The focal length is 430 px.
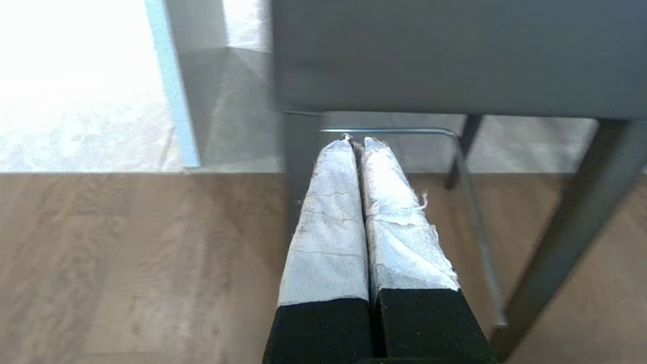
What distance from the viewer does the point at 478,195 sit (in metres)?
1.062

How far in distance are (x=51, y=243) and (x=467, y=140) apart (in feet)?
3.029

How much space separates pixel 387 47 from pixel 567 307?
0.776 meters

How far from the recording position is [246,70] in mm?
1395

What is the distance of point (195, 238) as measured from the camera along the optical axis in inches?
36.76

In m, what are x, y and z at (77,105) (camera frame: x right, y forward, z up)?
(-0.716, 1.238, 0.223)

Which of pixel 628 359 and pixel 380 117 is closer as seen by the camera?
pixel 628 359

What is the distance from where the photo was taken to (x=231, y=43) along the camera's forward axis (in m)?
1.506

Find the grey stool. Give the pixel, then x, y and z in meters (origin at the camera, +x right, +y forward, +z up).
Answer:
(487,24), at (0.123, 0.322, 0.118)

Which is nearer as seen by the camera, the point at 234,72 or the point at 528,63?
the point at 528,63

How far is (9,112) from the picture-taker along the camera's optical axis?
3.960 feet

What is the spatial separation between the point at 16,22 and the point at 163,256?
1307 millimetres

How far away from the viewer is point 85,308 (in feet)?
2.667

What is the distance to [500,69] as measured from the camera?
35.0cm

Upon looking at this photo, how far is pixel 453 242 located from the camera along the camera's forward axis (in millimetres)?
963

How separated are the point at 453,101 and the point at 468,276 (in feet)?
2.031

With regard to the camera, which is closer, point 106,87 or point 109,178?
point 109,178

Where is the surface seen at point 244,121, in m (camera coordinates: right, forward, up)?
(-0.224, 1.214, 0.171)
